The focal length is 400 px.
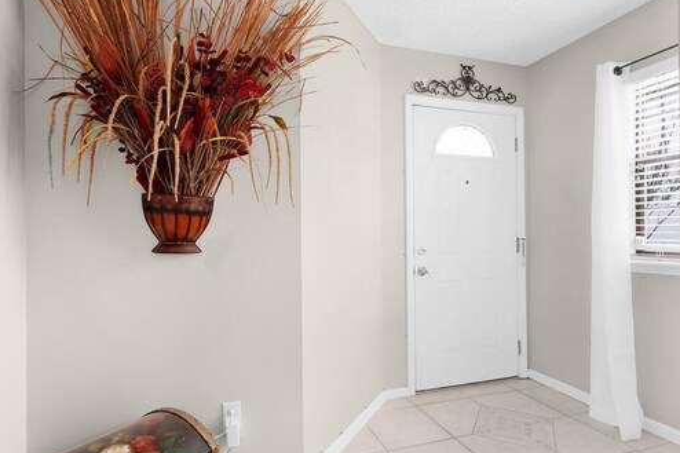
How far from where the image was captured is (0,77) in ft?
4.00

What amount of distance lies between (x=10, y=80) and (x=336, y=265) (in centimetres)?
150

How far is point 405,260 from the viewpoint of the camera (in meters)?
2.81

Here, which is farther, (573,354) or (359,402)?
(573,354)

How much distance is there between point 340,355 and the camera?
2.11m

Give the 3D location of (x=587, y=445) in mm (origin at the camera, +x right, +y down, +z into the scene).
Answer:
(1312, 1167, 2143)

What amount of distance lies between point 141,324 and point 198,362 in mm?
274

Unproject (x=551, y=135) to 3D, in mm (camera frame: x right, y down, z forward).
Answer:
(1533, -660, 2954)

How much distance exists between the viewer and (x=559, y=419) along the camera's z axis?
2.44 meters

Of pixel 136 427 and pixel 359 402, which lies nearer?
pixel 136 427

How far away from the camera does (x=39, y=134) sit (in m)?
1.42

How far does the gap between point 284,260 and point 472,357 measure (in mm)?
1961

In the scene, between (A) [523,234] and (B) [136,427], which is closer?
(B) [136,427]

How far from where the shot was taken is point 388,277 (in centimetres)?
275

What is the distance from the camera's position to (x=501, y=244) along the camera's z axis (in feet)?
10.1

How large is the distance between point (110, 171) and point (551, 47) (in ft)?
9.66

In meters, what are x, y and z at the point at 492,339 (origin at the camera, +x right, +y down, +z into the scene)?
(1.15, 0.86, 3.05)

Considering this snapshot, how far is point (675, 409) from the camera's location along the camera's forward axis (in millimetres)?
2175

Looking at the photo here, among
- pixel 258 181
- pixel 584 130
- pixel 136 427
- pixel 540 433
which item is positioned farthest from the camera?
pixel 584 130

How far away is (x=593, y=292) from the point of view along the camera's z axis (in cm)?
238

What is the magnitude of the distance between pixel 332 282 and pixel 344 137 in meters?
0.80

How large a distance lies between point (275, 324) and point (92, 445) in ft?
2.47

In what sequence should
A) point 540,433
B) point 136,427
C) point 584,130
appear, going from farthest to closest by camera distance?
point 584,130, point 540,433, point 136,427
